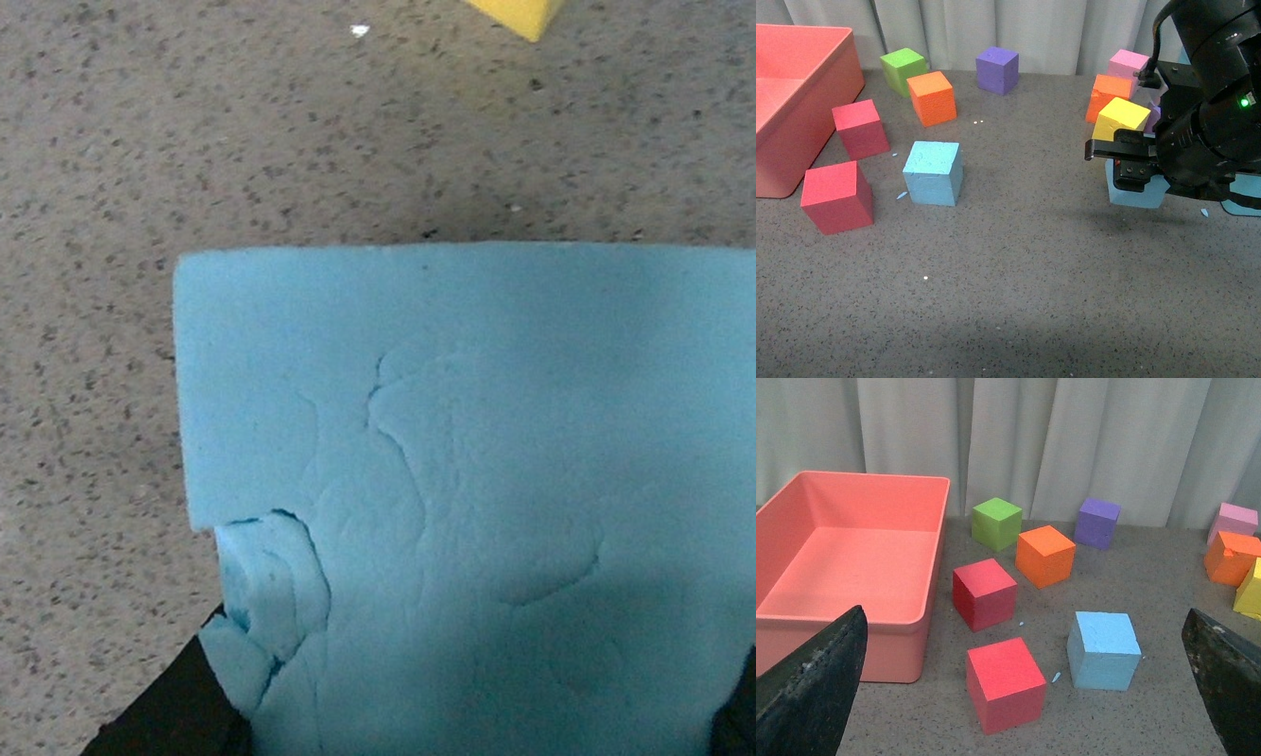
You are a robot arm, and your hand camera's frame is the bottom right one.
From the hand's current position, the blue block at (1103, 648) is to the right.
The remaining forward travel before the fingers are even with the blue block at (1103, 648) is 206mm.
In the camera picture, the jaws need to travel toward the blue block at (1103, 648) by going down.
